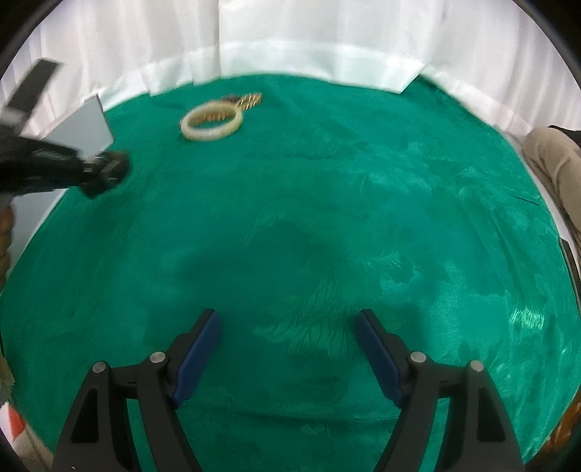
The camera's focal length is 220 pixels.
camera to the point at [391, 72] distance pls
Answer in mm. Leave out the unit. 341
The point at [254, 88] further away than the point at [250, 254]? Yes.
What's the depth of the point at [266, 220] in this frame (mm)? Leave out the unit. 161
Is the point at [284, 372] out past 81 mm from the camera? Yes.
How far is the point at [254, 88] from the point at [391, 72] (mm)? Leave out the unit. 307
What is the distance between the camera and the point at [278, 442] (mm)? Leave out the unit. 87
Say the depth of the point at [321, 322]. Answer in mm. Leave out the unit. 123
